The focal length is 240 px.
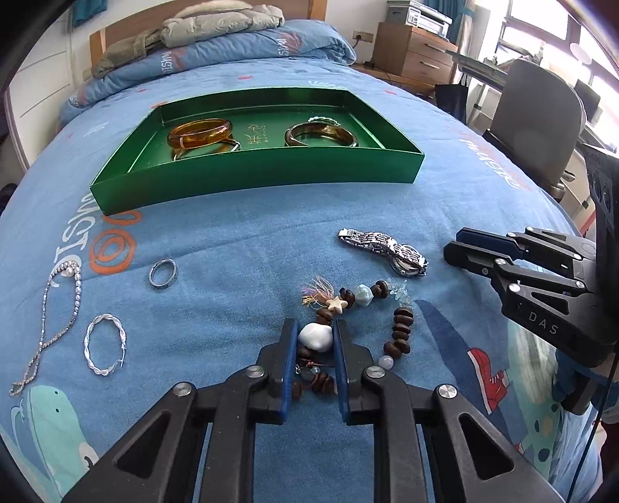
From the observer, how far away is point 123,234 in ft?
0.461

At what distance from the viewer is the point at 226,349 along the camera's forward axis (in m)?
0.110

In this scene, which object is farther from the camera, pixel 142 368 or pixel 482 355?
pixel 482 355

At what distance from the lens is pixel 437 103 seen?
4.121 ft

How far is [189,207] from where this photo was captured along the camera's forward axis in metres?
0.161

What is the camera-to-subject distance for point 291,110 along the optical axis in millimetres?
295

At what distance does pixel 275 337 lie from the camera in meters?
0.117

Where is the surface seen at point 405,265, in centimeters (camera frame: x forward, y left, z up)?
(14.5, -5.8, -0.1)

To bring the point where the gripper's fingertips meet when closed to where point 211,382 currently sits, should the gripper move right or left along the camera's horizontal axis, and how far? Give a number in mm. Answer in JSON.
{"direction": "left", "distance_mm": 51}

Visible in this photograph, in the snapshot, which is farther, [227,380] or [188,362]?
[188,362]

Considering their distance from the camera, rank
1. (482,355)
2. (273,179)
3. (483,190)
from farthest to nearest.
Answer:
(483,190) → (273,179) → (482,355)

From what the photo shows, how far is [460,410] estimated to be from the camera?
2.00 inches

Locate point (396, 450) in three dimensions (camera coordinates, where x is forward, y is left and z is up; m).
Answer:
(0.042, -0.020, -0.045)

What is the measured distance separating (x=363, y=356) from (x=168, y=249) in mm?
136

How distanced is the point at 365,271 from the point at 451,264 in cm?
7.1

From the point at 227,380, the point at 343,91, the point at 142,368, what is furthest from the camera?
the point at 343,91

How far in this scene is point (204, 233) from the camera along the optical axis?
0.148 m

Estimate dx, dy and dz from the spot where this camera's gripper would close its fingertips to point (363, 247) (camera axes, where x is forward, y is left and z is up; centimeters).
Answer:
(2.2, -3.2, 4.6)

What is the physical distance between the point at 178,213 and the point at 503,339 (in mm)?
257

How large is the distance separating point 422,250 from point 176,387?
166 mm

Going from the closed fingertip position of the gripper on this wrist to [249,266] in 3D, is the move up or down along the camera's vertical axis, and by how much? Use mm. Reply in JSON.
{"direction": "up", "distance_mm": 33}

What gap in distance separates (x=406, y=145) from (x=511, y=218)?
6.16 inches

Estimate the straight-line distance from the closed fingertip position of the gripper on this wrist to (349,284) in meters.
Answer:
0.031

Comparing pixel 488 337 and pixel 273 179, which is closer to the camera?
pixel 488 337

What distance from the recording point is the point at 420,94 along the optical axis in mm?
1291

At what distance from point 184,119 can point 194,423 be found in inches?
14.68

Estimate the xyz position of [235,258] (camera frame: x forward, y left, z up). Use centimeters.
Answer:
(14.0, 4.8, 0.3)
